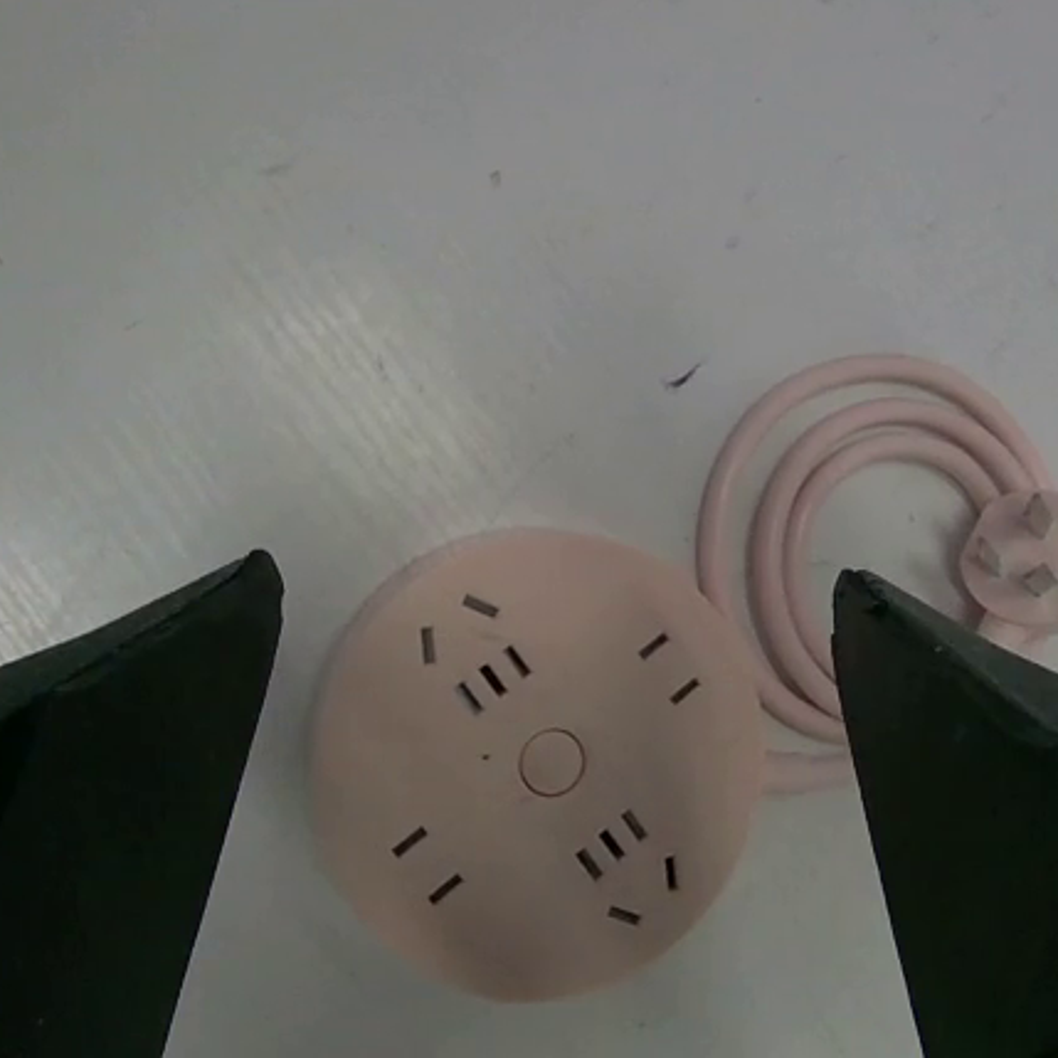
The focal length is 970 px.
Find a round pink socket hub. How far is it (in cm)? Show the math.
Position in the image: (538, 790)
Edge pixels: (538, 531), (538, 997)
Size in the image = 997 - 531 = 466 px
Physical size ≈ 9.9 cm
Depth = focal length × physical size / size in the image = 970 × 9.9 / 466 = 20.6 cm
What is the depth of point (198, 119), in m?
0.222
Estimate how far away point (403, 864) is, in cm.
19.8
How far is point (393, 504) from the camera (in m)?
0.229
